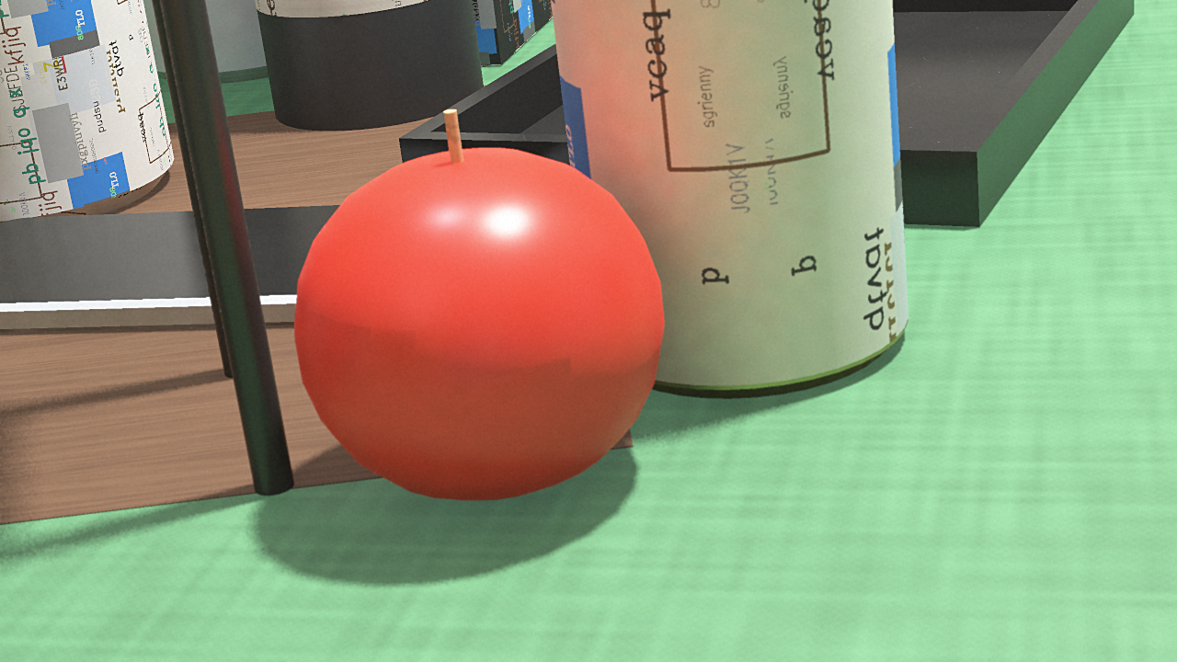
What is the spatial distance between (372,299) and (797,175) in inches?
3.87

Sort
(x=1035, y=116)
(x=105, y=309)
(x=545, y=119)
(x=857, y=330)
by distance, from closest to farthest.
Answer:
(x=857, y=330)
(x=105, y=309)
(x=1035, y=116)
(x=545, y=119)

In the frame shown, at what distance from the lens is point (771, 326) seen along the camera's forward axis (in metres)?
0.412

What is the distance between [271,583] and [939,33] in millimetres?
402

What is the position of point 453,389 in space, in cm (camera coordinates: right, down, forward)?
(-2.5, 1.1, 35.4)

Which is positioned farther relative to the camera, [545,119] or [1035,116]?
[545,119]

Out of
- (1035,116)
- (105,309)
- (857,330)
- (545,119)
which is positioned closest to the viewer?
(857,330)

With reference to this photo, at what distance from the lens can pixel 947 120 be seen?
589mm

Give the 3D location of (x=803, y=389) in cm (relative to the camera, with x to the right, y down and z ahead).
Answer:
(4.7, 1.3, 42.3)

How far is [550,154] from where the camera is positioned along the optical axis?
0.553m

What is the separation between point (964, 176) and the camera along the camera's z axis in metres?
0.504

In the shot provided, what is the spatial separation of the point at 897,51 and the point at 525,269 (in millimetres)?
352

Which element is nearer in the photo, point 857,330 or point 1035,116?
point 857,330

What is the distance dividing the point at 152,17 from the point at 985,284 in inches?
15.73

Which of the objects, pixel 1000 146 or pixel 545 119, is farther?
pixel 545 119

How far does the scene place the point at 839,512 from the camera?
1.213 feet

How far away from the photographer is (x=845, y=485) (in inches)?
14.95

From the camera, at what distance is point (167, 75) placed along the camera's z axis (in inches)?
17.33

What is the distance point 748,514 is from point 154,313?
19.7 cm

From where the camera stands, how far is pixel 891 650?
0.323m

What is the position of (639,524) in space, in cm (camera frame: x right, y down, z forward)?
(1.0, 3.7, 37.4)

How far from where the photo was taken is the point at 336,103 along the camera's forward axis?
26.13 inches

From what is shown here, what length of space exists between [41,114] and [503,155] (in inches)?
9.93
